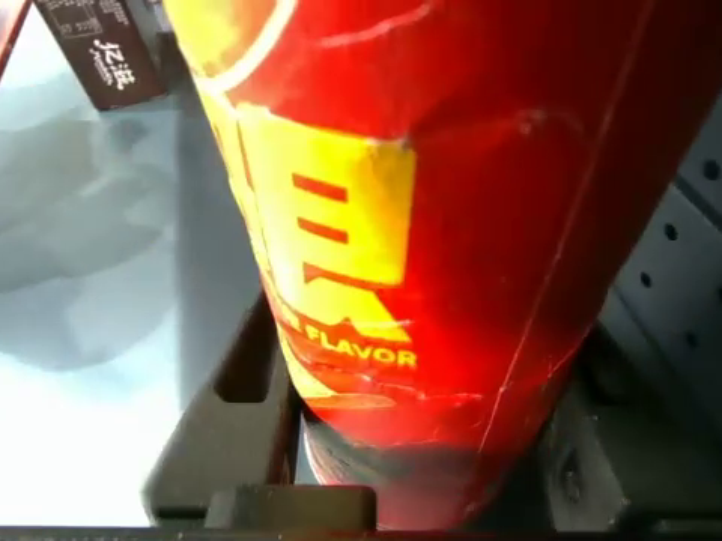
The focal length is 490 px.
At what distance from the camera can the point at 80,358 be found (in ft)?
0.70

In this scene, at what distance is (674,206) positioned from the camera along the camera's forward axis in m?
0.15

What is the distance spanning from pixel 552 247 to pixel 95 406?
202mm

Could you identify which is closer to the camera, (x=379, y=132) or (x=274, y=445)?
(x=379, y=132)

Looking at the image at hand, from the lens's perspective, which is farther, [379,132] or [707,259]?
[707,259]

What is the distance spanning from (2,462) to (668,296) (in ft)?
0.81

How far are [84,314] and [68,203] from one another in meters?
0.09

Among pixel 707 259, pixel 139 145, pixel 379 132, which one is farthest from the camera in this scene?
pixel 139 145

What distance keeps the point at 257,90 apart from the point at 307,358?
0.130 feet

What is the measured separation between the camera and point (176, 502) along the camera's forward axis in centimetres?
6.6

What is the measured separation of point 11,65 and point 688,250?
0.46m

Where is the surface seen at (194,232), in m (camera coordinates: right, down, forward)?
(-0.085, -0.020, 0.254)

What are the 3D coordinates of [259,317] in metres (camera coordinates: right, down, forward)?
(-0.020, 0.009, 0.099)

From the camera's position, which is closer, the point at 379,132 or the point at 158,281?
the point at 379,132

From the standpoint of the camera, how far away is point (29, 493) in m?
0.18

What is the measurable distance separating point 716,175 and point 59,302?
0.26m

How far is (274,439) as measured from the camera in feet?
0.25

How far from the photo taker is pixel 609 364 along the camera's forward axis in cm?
9.0

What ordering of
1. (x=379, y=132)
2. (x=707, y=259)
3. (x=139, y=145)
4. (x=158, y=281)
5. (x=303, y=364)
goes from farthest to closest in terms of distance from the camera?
1. (x=139, y=145)
2. (x=158, y=281)
3. (x=707, y=259)
4. (x=303, y=364)
5. (x=379, y=132)

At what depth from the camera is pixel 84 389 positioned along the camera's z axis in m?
0.20

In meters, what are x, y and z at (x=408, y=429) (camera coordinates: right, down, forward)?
(0.007, 0.025, 0.077)

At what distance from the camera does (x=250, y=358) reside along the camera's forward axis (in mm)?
91

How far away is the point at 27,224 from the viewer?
0.27 meters
